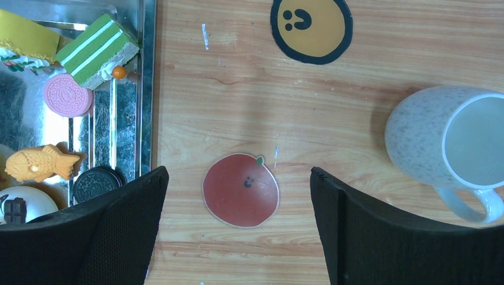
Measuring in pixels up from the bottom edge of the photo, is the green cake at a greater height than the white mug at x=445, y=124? yes
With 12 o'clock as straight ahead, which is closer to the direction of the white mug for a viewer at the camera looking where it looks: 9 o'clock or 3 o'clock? 3 o'clock
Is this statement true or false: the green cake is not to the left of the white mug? false
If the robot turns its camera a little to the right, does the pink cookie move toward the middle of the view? no
